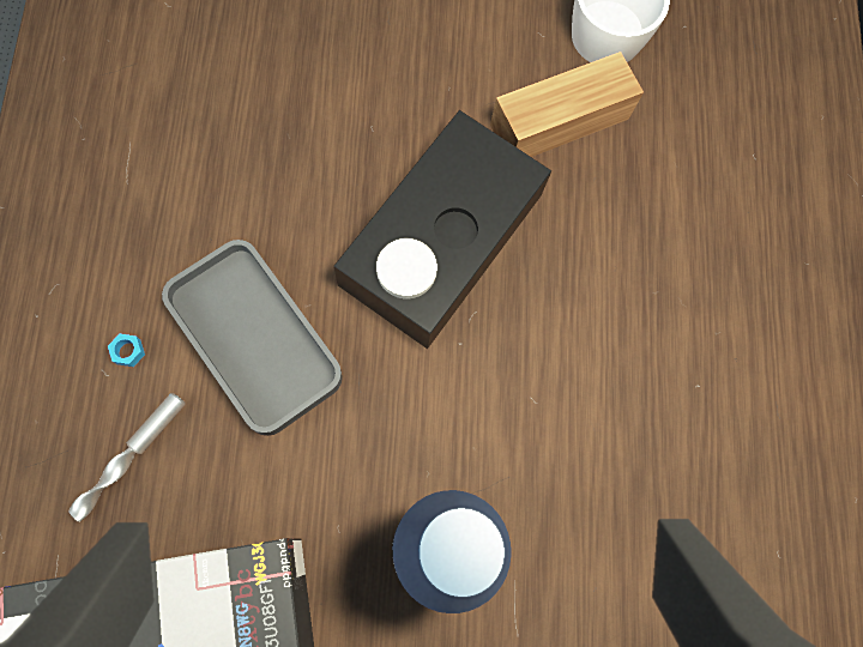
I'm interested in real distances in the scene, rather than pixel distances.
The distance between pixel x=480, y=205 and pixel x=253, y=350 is 15.2cm.
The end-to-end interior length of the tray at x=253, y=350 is 9.9cm.
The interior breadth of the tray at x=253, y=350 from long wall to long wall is 5.3cm.
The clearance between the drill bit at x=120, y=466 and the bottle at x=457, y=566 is 13.4cm.
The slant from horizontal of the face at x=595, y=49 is 81°.
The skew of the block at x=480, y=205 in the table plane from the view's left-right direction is 54°.
